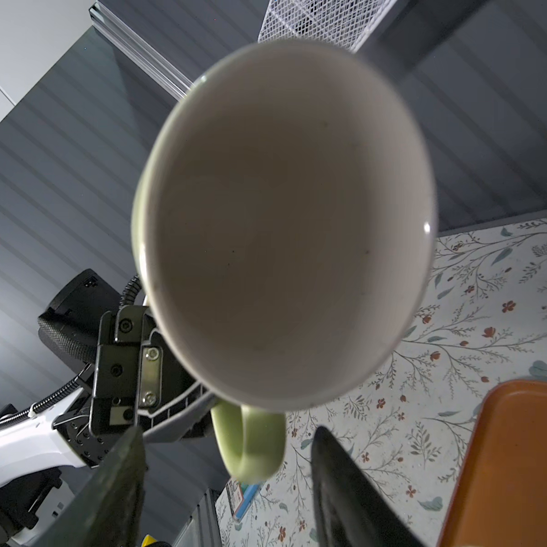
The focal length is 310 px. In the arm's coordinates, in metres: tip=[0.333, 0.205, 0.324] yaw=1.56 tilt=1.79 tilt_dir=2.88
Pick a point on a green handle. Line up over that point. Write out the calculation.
Green handle: at (251, 430)
Going straight down, the gripper lands at: (245, 459)
Offset right in the picture ≈ 0.009 m
Offset up in the picture ≈ -0.001 m
Picture right, in the arm's axes = (cos(yaw), sin(yaw)) = (cos(1.56), sin(1.56)) = (0.011, 1.000)
Picture up, in the arm's axes = (-sin(yaw), cos(yaw)) = (-1.000, 0.011)
Move = offset right * picture right + offset up * picture up = 0.009 * (0.011, 1.000) + (-0.001) * (-1.000, 0.011) = (0.001, 0.009) m
Goal = tip + move = (0.333, 0.205) + (0.001, 0.009) = (0.334, 0.214) m
Length of the move = sqrt(0.001^2 + 0.009^2) = 0.009 m
Lined up before the move (within 0.02 m)? 0.009 < 0.02, so yes
